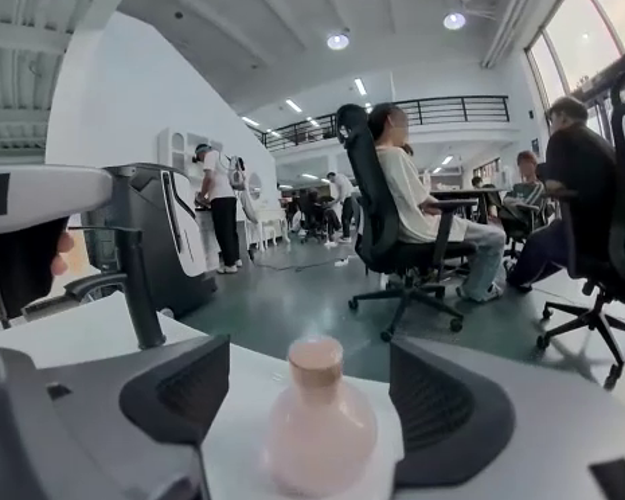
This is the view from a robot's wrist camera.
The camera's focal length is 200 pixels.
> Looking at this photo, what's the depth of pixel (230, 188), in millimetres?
~2149 mm
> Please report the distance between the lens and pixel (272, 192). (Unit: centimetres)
~458.4 cm
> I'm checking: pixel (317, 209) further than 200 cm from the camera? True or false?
true
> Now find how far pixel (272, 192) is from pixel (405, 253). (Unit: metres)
~4.180 m
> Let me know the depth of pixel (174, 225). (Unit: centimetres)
~118.0 cm
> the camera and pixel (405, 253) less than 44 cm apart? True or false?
false
